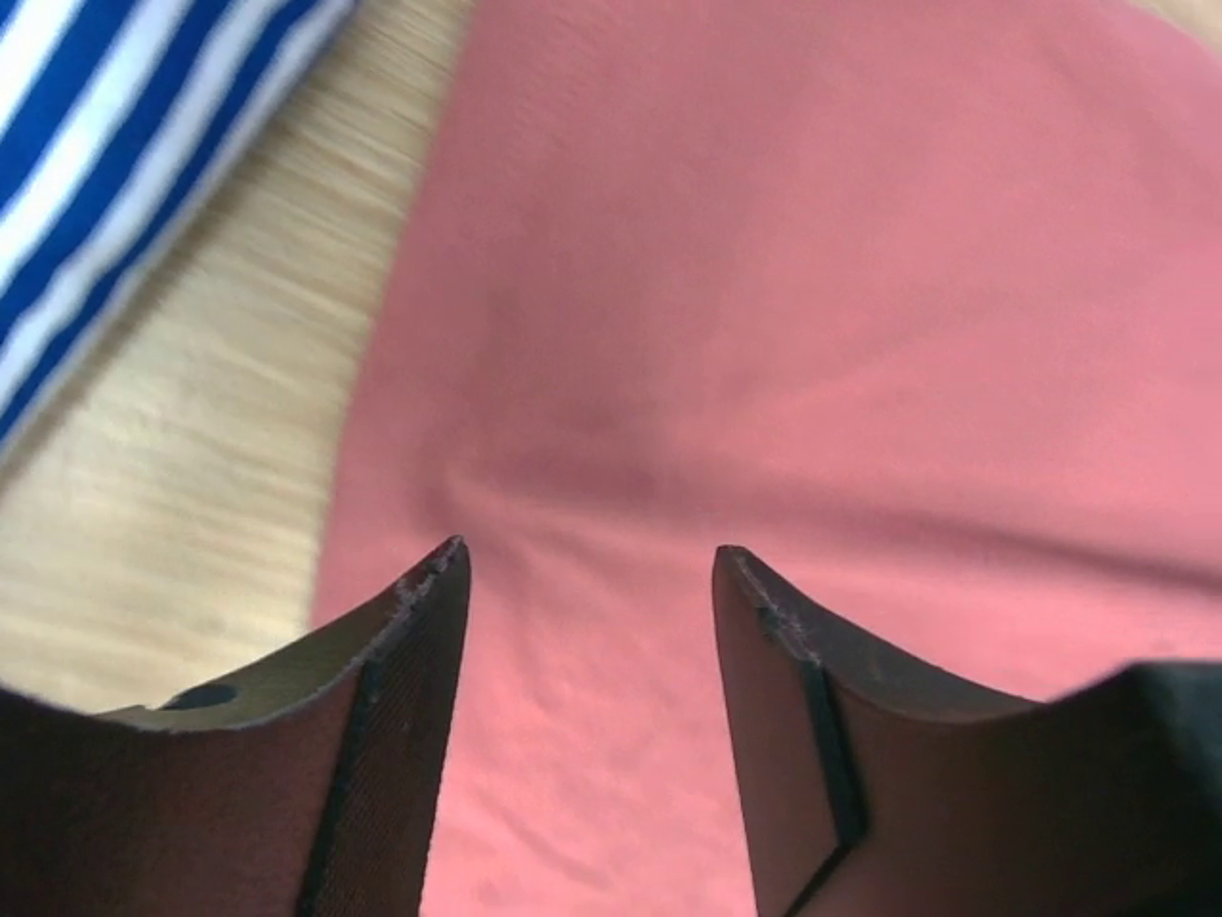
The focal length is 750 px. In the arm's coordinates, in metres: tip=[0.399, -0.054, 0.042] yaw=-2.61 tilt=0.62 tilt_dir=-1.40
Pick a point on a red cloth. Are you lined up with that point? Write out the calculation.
Red cloth: pixel (837, 287)
Going straight down, the gripper lands at: (565, 502)
Error right in the image ≈ 0.065 m
Error up in the image ≈ 0.050 m
Image right, in the arm's axes = (cos(yaw), sin(yaw)) = (cos(-2.61), sin(-2.61)) = (-0.862, -0.507)
Image up, in the arm's axes = (-sin(yaw), cos(yaw)) = (0.507, -0.862)
Move = error right * image right + error up * image up = 0.065 * (-0.862, -0.507) + 0.050 * (0.507, -0.862) = (-0.031, -0.076) m
Goal = tip + move = (0.399, -0.054) + (-0.031, -0.076) = (0.368, -0.130) m
Distance to move = sqrt((-0.031)^2 + (-0.076)^2) = 0.082 m
Lined up (within 0.02 m)? 0.082 >= 0.02, so no
